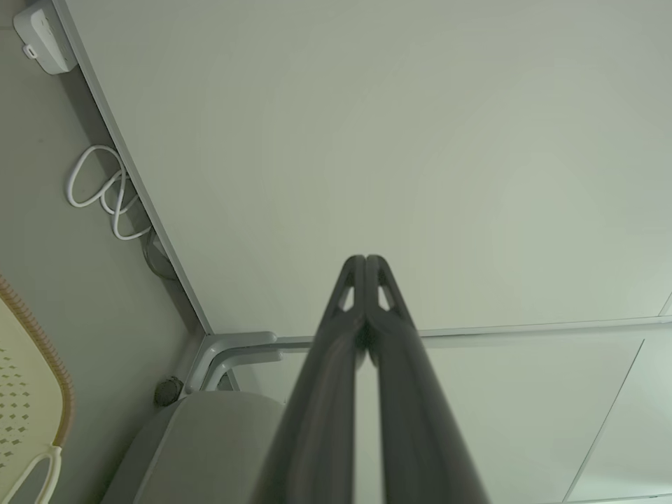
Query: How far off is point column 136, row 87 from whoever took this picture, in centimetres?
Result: 58.5 centimetres.
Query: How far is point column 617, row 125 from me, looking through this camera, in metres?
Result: 0.539 metres.
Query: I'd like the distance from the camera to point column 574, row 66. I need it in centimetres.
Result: 49.6 centimetres.
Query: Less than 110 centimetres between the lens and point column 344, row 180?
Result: Yep.
